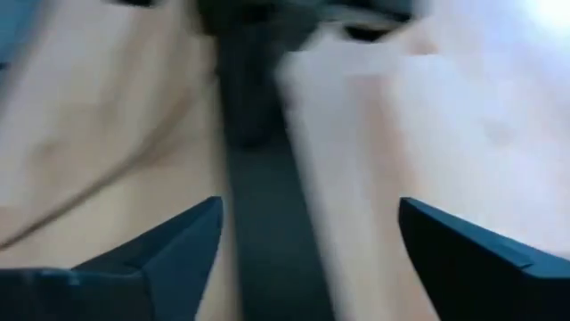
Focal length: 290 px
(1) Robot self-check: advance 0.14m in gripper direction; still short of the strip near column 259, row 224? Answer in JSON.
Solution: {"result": false}
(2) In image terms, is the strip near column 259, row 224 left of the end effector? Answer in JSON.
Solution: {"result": true}
